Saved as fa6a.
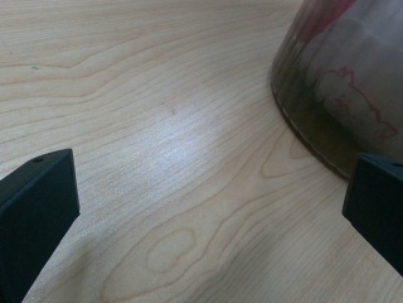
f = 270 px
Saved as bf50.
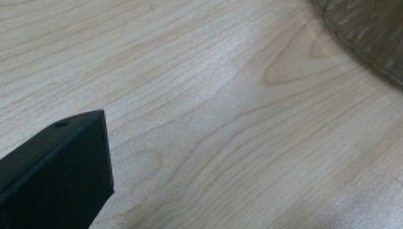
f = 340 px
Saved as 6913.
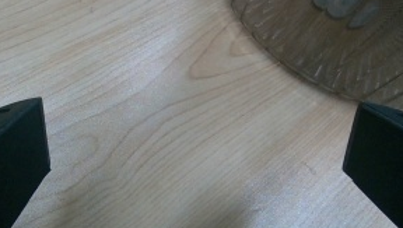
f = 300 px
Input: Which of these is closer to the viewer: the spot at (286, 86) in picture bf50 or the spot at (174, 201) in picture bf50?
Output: The spot at (174, 201) in picture bf50
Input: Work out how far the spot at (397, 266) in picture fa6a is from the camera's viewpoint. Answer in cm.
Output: Approximately 7.5 centimetres
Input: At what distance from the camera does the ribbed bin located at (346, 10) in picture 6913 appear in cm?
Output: Approximately 12.5 centimetres
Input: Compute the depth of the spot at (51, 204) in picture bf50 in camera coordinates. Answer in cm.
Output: Approximately 7.1 centimetres
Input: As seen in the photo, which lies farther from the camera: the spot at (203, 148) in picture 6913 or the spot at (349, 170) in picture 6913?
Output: The spot at (203, 148) in picture 6913
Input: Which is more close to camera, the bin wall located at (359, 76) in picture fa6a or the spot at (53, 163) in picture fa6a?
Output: The spot at (53, 163) in picture fa6a
